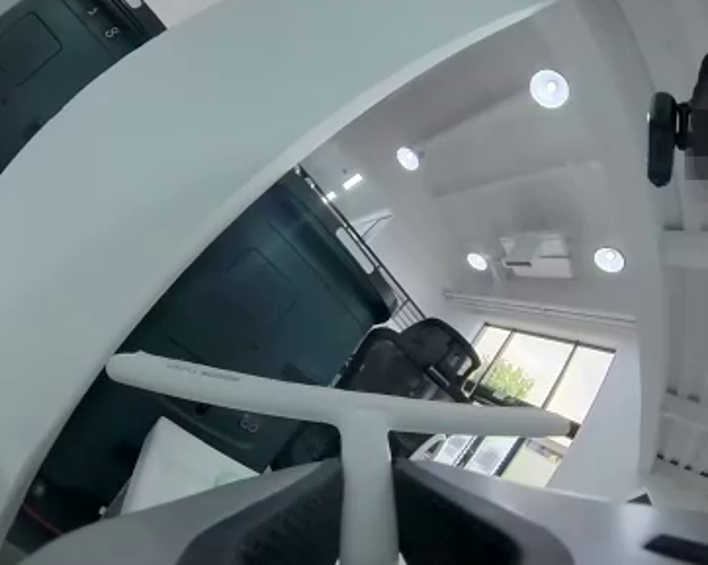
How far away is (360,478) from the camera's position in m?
0.096

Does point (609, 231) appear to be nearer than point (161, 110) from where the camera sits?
No

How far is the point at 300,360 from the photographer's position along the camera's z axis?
26.46 inches

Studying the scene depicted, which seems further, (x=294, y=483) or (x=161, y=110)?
(x=161, y=110)

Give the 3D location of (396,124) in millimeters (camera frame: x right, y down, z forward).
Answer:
(790, -3064, 5387)

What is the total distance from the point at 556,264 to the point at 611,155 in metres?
2.157

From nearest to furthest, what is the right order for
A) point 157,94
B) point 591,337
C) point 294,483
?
point 294,483, point 157,94, point 591,337

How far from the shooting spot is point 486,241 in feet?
18.713

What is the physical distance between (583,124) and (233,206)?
15.034 feet

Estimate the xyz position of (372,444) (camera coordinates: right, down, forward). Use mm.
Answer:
(7, 64, 105)

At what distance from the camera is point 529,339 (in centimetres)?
543.1

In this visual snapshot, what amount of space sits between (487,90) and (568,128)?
4.109 ft

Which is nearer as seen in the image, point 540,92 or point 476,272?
point 540,92

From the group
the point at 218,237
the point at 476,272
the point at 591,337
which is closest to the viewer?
the point at 218,237

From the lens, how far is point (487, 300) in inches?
241.54

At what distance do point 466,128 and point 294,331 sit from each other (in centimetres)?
501.4

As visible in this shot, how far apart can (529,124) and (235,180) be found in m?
4.757

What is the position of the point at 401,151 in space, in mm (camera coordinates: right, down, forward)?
(885, -2479, 5356)

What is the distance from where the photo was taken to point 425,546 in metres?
0.073

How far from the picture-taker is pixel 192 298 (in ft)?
1.791

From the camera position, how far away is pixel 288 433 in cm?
69.2

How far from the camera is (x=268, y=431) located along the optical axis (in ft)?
2.124

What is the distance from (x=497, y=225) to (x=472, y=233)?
0.653 metres
